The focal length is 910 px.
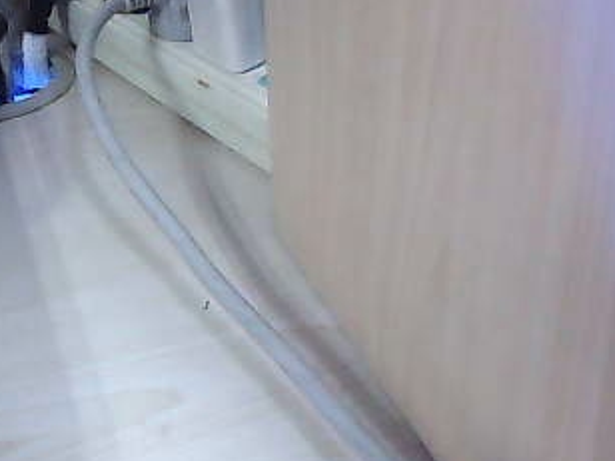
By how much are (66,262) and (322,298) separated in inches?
4.06

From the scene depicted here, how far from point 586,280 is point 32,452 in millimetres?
176

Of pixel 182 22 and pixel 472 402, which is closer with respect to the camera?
pixel 472 402

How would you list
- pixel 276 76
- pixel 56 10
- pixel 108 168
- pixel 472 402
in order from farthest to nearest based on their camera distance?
pixel 56 10
pixel 108 168
pixel 276 76
pixel 472 402

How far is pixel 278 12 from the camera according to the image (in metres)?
0.290

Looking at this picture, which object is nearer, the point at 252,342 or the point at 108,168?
the point at 252,342

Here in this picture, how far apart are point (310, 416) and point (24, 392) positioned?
0.095 meters

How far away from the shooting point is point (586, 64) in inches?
6.54

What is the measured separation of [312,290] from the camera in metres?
0.330

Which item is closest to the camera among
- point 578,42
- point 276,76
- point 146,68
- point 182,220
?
point 578,42

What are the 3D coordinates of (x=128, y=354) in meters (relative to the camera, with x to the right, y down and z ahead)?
(-0.061, 0.043, 0.307)

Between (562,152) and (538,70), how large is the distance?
1.6 centimetres

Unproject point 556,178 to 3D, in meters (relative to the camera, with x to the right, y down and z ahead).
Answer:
(0.047, -0.010, 0.181)

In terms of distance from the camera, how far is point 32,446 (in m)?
0.275

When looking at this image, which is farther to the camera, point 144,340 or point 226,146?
point 226,146

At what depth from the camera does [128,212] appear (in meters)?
0.372

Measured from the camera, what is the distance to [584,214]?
17.7 centimetres

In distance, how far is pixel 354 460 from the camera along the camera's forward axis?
27.0 cm

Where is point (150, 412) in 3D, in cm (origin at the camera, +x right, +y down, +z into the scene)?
(-5.0, 5.8, 28.6)

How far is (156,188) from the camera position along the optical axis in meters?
0.386

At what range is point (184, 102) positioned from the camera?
1.354 ft

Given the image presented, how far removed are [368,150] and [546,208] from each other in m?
0.076

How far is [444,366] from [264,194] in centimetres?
15.2
